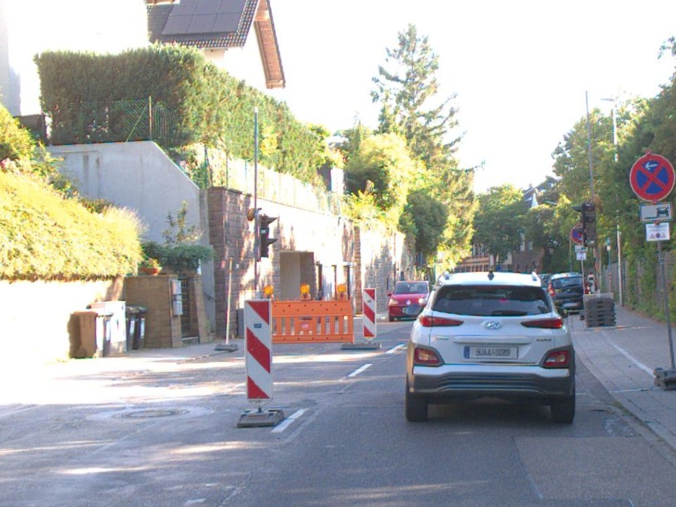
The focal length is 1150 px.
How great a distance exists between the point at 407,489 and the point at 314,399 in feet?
20.8

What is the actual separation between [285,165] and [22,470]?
32810 mm

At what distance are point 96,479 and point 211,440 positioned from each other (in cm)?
213

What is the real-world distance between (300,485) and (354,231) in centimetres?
4250

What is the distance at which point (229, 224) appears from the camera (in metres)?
31.1

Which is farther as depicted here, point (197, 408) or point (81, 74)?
point (81, 74)

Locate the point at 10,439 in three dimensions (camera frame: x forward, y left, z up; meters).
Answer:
(11.73, 3.26, -1.77)

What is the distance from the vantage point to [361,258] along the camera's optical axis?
167ft

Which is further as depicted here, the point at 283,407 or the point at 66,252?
the point at 66,252

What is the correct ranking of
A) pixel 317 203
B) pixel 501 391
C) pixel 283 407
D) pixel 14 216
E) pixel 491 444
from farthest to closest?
1. pixel 317 203
2. pixel 14 216
3. pixel 283 407
4. pixel 501 391
5. pixel 491 444

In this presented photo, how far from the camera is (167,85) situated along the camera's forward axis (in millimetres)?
32297

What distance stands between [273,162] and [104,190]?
945 centimetres

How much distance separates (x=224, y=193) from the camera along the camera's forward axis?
102 ft

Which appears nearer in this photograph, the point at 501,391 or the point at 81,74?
the point at 501,391

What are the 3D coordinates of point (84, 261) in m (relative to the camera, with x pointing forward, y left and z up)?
(22.95, 4.96, -0.16)

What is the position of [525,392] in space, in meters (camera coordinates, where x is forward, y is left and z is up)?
(11.23, -1.85, -1.31)

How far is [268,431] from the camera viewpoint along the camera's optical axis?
1173 cm

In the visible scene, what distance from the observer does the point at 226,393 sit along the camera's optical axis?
15883 mm

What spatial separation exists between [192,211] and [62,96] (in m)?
5.26

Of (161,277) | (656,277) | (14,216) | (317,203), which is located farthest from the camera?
(317,203)

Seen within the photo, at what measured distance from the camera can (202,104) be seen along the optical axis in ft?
107

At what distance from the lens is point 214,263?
30.9 m

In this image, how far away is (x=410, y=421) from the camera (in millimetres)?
11979
